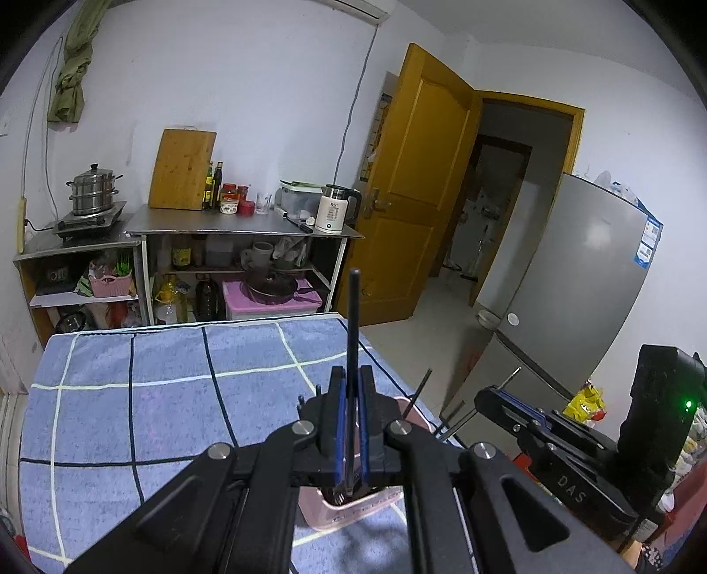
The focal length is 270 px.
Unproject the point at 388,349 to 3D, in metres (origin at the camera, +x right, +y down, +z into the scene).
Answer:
(0.264, 0.316, 1.820)

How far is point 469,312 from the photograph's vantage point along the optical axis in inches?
110.34

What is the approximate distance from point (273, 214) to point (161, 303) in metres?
0.796

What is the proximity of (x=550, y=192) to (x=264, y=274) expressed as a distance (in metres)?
2.705

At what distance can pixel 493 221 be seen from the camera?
348.5 cm

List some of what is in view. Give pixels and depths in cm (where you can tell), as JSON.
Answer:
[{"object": "black chopstick", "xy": [353, 317]}, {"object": "checked cloth", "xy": [132, 397], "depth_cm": 32.1}]

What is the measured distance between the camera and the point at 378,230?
1.592 metres

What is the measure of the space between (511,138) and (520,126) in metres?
0.195

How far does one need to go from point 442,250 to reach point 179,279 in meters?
2.914

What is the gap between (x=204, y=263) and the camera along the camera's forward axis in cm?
136.7

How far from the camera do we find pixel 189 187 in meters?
1.153

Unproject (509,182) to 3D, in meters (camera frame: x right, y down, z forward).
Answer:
(1.953, -1.487, 2.673)

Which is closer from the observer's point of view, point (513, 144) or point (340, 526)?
point (340, 526)

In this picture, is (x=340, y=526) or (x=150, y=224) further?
(x=150, y=224)

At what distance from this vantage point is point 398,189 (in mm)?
1505

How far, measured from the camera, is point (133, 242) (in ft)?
2.663

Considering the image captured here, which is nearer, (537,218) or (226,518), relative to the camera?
(226,518)

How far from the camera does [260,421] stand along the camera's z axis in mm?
380
